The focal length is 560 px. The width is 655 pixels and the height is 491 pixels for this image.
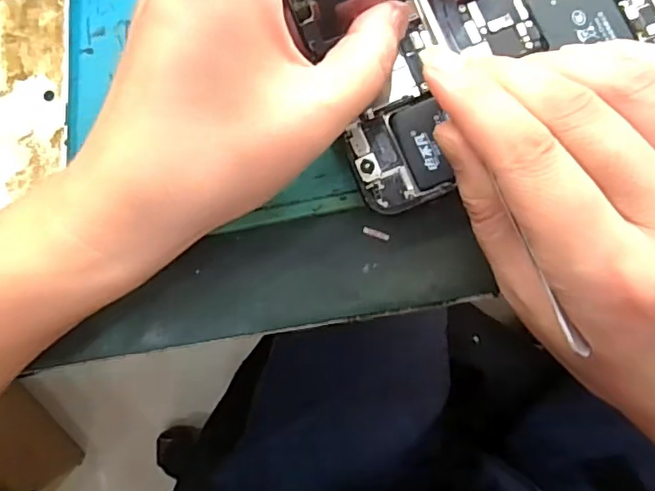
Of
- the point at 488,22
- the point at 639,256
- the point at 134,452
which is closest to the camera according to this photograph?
the point at 639,256

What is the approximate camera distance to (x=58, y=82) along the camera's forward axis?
0.22 m

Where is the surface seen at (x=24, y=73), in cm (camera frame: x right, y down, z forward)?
(-12.2, -7.0, 22.2)

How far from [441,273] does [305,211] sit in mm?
57

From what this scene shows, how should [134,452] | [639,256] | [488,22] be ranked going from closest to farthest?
[639,256] → [488,22] → [134,452]

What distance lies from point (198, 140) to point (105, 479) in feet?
3.33

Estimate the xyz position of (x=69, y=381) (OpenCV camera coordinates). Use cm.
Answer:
(-42.8, 21.8, 99.1)

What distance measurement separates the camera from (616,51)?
0.545ft

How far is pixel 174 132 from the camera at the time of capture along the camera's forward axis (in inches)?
6.20

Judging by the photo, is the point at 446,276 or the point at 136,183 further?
the point at 446,276

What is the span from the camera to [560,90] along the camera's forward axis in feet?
0.51

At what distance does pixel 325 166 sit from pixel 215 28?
0.08m

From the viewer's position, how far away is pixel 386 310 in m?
0.22

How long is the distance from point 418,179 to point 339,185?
30 mm

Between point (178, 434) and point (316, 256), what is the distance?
0.83m

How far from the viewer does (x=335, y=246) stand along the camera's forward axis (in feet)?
0.71

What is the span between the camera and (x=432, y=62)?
0.17 meters

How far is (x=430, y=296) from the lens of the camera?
0.704 feet

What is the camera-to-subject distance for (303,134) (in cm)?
16.7

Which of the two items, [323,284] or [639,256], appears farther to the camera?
[323,284]

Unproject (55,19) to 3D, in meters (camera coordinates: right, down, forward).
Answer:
(-0.110, -0.093, 0.221)

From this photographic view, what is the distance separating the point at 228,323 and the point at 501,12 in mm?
160

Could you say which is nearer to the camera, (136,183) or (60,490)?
(136,183)
